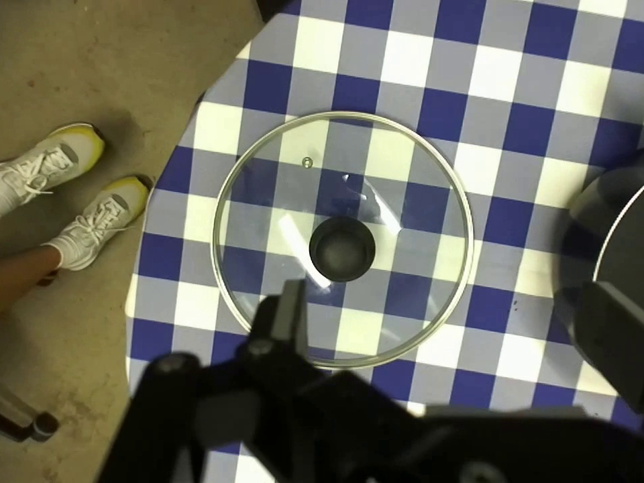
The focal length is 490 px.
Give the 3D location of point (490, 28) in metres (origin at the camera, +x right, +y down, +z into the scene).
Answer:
(0.149, -0.189, 0.429)

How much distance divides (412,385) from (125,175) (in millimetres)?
964

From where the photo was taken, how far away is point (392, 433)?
8.2 centimetres

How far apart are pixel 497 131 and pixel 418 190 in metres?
0.09

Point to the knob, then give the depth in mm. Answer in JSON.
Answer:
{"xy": [341, 248], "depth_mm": 414}

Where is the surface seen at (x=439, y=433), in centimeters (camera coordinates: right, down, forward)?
(2.0, 3.2, 8.1)

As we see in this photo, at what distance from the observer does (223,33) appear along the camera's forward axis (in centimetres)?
114.2

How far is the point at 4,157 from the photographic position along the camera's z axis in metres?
1.21

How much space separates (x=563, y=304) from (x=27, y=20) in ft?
4.19

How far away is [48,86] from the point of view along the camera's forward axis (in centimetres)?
117.7

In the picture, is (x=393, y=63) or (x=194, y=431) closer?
(x=194, y=431)

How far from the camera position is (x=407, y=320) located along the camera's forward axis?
0.47m

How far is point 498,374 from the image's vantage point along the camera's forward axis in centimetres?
47.8

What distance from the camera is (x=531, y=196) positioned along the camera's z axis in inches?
17.67

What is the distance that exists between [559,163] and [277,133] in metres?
0.26

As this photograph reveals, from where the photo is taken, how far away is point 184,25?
3.745 feet

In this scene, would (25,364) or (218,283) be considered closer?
(218,283)

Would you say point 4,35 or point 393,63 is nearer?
point 393,63
